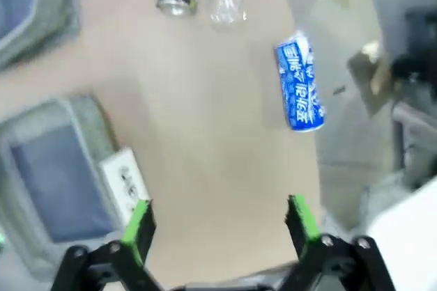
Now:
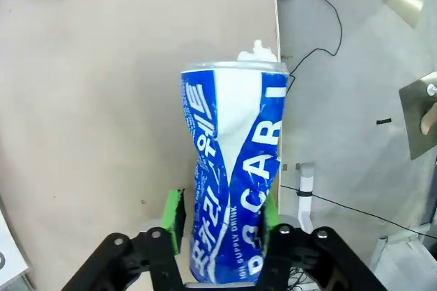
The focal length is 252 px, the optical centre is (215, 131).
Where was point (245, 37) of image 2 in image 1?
[284, 31]
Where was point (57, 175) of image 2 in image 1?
[197, 114]
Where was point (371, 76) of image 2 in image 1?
[321, 56]
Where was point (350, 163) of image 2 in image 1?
[321, 129]
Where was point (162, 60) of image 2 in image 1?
[254, 44]
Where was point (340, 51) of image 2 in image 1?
hidden
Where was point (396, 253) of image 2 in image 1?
[381, 197]
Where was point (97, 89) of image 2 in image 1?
[224, 60]
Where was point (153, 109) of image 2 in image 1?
[253, 65]
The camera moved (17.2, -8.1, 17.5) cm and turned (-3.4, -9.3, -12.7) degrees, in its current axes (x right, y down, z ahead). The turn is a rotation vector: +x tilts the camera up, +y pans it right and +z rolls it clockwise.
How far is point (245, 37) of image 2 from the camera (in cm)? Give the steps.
Same point in image 1: (284, 31)
Lens distortion: too large to triangulate
Depth: about 14.2 cm
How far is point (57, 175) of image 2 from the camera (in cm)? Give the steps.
Same point in image 1: (197, 114)
Lens distortion: too large to triangulate
Depth: about 18.0 cm
